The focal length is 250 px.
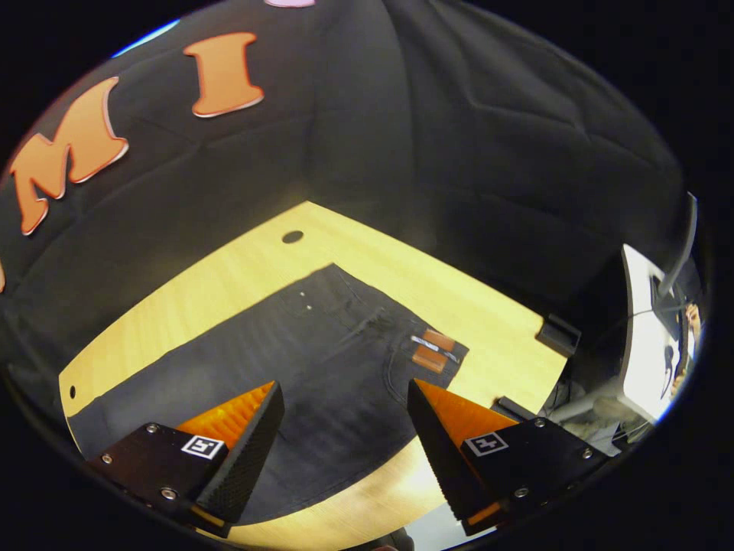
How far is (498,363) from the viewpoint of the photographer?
0.999ft

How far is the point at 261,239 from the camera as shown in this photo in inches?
22.21

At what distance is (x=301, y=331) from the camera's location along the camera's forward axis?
0.346m

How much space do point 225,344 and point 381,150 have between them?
67.8 centimetres

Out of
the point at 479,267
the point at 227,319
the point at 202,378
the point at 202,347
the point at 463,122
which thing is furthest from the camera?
the point at 479,267

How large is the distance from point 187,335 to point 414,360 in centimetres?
39.2

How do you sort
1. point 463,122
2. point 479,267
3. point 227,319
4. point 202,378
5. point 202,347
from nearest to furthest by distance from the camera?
1. point 202,378
2. point 202,347
3. point 227,319
4. point 463,122
5. point 479,267

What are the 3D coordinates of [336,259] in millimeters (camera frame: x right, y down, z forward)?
(-62, -38, 487)

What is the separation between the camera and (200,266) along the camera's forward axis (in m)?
0.500

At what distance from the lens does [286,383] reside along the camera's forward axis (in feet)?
0.917

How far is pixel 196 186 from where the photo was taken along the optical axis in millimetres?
394

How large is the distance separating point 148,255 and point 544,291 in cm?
118.9

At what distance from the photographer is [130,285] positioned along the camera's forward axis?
376mm

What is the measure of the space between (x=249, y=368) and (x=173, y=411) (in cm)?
14.9

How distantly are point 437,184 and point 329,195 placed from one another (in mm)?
341

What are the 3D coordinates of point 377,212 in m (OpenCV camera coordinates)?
(0.039, -0.247, 0.819)

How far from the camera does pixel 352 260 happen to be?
48.3 centimetres

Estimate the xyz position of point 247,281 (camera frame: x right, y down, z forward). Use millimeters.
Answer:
(-239, 12, 448)

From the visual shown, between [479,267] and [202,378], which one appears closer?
[202,378]

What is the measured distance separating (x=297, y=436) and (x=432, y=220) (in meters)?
0.783

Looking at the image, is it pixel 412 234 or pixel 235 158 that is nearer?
pixel 235 158

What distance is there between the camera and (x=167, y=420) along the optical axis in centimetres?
19.3

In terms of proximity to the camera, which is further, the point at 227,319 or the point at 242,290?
the point at 242,290
